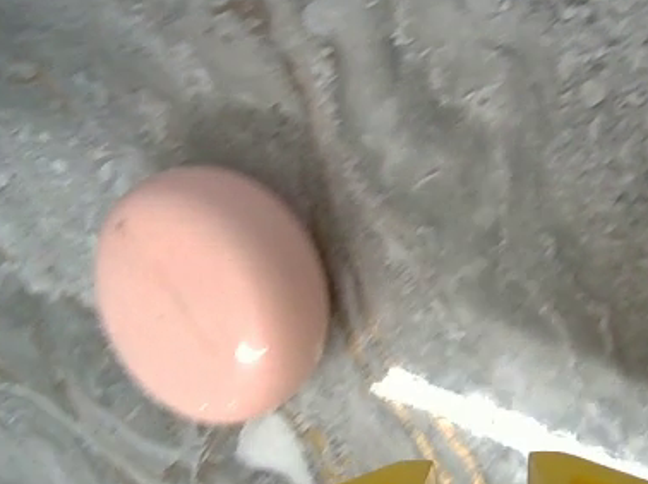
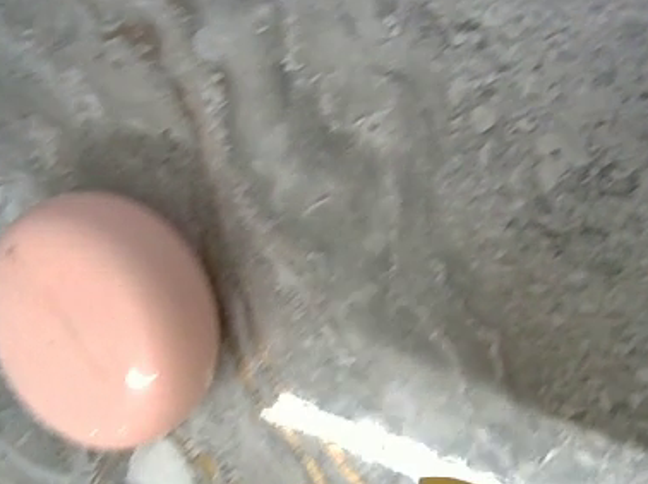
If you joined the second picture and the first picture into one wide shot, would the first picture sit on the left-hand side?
Yes.
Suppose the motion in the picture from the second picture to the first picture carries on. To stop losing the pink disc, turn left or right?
Right.
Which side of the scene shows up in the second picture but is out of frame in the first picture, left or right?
Right.
